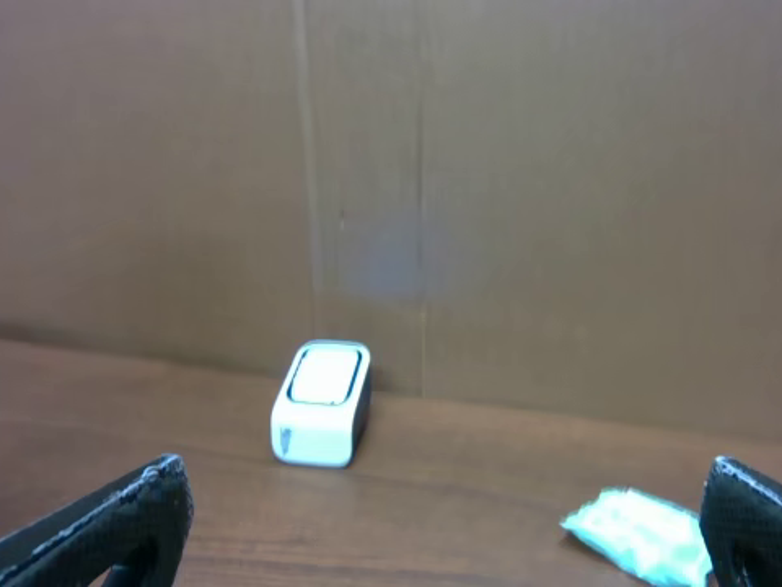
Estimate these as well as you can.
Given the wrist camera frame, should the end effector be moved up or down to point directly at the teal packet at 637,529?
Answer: Down.
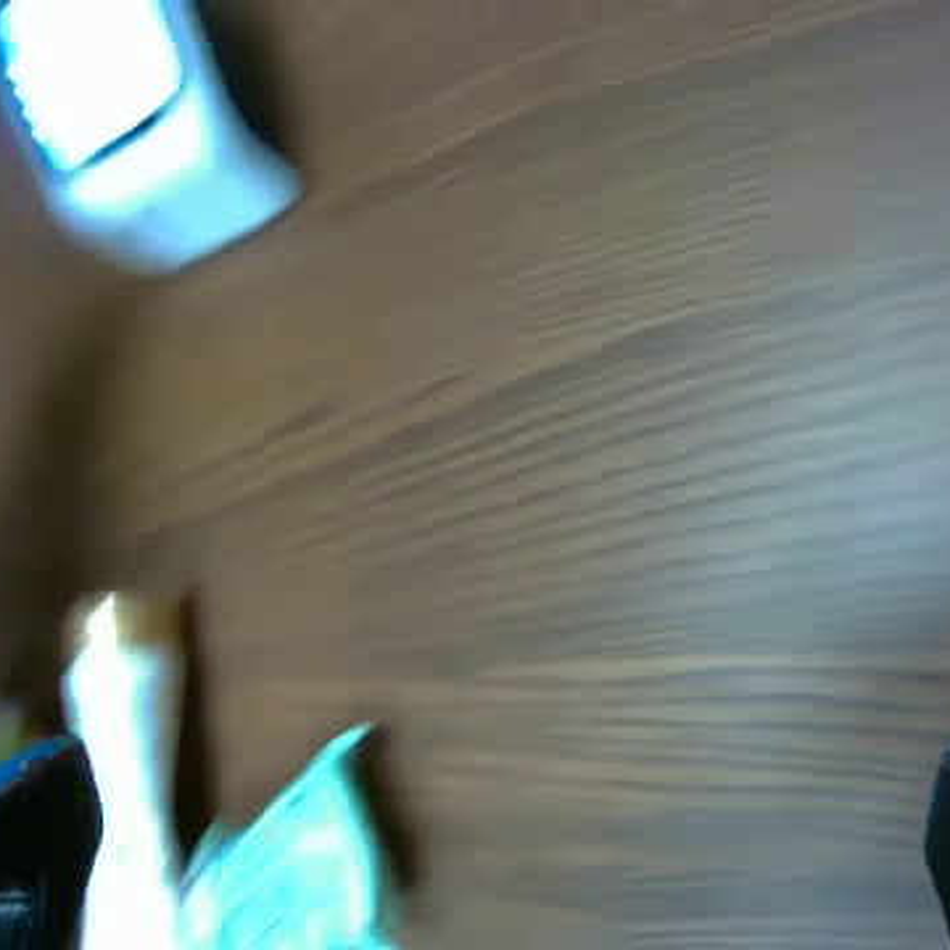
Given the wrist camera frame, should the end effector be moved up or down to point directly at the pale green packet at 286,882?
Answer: Down.
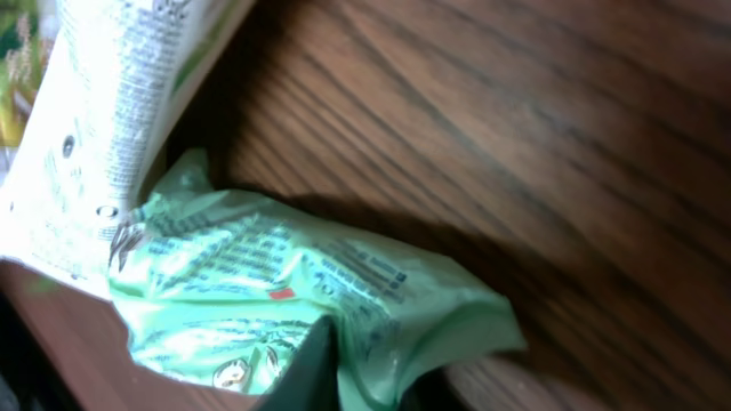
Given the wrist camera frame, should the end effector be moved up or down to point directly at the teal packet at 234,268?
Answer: Up.
